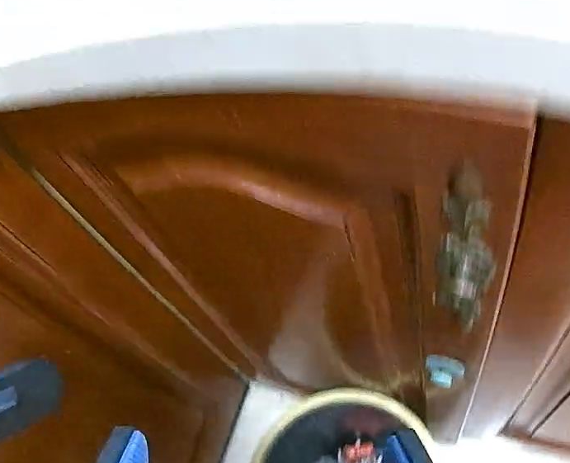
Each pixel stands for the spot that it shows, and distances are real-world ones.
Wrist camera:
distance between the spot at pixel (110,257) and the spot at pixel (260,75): 0.339m.
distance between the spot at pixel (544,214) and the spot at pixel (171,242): 0.321m.
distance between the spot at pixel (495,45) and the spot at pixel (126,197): 0.314m.
